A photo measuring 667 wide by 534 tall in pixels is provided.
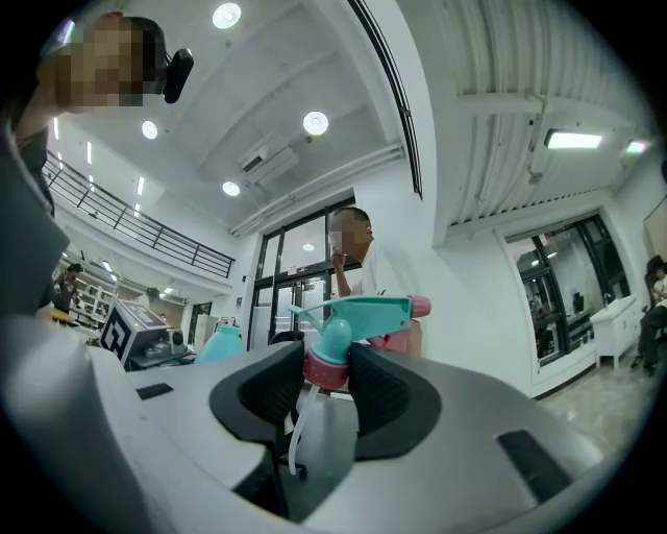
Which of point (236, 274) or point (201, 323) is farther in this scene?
point (236, 274)

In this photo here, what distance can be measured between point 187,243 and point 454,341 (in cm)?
571.9

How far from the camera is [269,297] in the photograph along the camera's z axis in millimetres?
3745

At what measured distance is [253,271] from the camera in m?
4.082

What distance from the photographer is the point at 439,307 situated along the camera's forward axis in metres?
1.838

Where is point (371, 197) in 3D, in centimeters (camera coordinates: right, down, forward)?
(83.7, -136.5, 297.2)

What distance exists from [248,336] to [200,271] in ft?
6.859

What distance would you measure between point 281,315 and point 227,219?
3391 millimetres

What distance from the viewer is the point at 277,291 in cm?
371.3

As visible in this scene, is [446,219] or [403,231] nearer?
[446,219]

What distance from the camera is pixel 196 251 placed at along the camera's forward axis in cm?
342.0

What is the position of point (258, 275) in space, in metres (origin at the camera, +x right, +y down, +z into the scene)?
(-1.973, 0.294, 4.147)

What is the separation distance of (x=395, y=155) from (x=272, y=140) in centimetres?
264.7

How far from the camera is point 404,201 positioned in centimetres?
261.6

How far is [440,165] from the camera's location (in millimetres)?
1054

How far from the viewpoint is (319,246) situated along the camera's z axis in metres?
3.571

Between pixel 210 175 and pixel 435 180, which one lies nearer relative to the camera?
pixel 435 180
